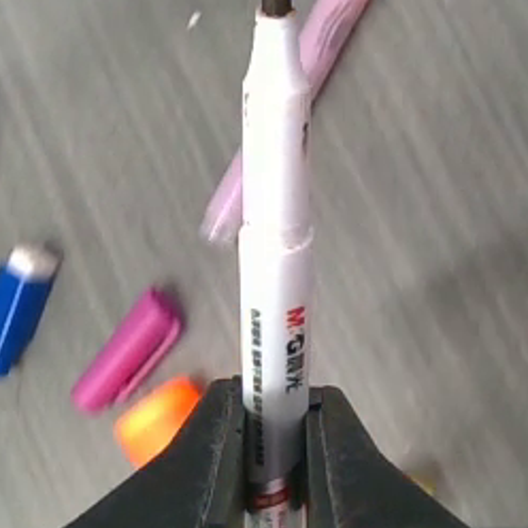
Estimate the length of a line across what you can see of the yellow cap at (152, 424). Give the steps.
True size ≈ 2.7 cm
Endpoints: (122, 449), (197, 389)
Size in the image = √((197 - 122)² + (449 - 389)²) = 96 px
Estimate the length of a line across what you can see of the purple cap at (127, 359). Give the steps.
True size ≈ 4.0 cm
Endpoints: (89, 410), (171, 301)
Size in the image = √((171 - 89)² + (410 - 301)²) = 136 px
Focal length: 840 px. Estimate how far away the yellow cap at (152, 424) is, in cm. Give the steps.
Distance from the camera = focal length · true size / size in the image = 840 · 2.7 / 96 = 23.6 cm
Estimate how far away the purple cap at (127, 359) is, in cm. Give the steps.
Distance from the camera = focal length · true size / size in the image = 840 · 4.0 / 136 = 24.7 cm
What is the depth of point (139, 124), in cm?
23.8
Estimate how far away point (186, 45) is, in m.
0.232
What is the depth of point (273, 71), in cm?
9.7
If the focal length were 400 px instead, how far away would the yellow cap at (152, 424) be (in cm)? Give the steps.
Distance from the camera = focal length · true size / size in the image = 400 · 2.7 / 96 = 11.2 cm
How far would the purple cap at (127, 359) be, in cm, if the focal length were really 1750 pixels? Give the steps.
Distance from the camera = focal length · true size / size in the image = 1750 · 4.0 / 136 = 51.5 cm
